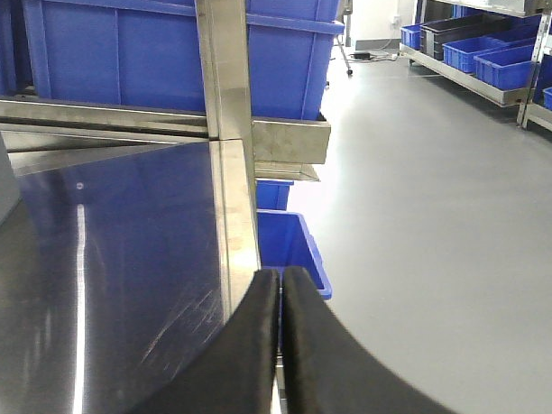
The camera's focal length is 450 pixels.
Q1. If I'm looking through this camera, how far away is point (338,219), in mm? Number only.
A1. 1954

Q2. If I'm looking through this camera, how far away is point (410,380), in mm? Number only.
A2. 1237

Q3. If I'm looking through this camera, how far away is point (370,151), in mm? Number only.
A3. 2606

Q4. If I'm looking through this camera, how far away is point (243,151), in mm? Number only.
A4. 617

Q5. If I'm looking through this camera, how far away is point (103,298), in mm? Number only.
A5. 358

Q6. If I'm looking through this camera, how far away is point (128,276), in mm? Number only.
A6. 382

